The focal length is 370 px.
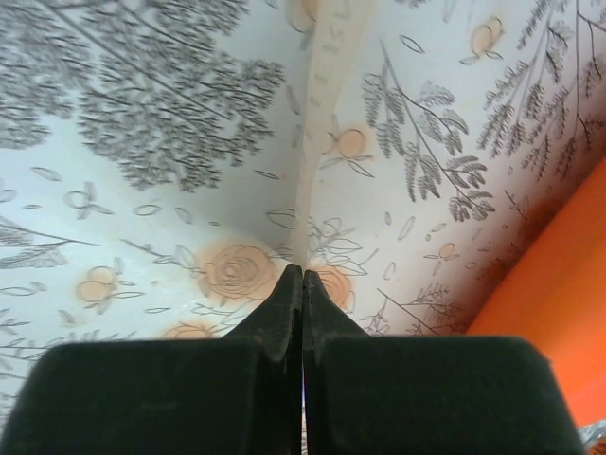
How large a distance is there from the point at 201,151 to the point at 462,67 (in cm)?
10.1

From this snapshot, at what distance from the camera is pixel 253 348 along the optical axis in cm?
3.7

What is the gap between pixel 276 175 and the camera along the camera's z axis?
133 millimetres

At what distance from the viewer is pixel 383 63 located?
0.412 ft

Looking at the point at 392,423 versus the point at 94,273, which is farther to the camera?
the point at 94,273

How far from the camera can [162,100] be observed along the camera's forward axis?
10.7 centimetres

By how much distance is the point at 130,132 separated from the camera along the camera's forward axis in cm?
10.9

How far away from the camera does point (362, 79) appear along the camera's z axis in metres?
0.126

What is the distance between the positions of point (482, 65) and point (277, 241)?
10.4 centimetres

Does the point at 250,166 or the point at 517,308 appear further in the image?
the point at 517,308

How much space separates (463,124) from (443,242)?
0.061m

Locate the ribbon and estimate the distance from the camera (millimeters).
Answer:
[327,114], 128 millimeters

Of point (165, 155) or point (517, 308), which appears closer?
point (165, 155)

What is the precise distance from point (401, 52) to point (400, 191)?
0.056 metres

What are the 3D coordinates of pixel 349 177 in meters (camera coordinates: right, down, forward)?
(0.020, -0.020, 0.146)

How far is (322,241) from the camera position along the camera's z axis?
0.518 feet

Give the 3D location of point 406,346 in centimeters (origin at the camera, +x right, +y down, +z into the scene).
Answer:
(1.0, 1.1, 3.3)

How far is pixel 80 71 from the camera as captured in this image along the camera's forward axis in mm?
97

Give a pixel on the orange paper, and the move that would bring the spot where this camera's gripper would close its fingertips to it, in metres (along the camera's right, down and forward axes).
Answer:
(559, 275), offset (0.121, 0.003, 0.023)
